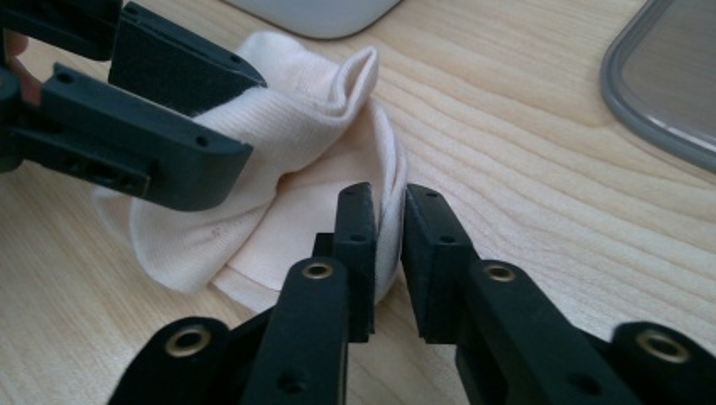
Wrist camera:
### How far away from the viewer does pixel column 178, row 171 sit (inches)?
2.9 in

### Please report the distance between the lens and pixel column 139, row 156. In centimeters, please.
7.0 cm

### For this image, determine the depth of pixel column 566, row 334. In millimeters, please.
52 mm

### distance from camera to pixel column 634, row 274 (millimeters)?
110 mm

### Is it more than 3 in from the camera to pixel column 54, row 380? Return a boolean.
True

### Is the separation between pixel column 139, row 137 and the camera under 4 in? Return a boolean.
True

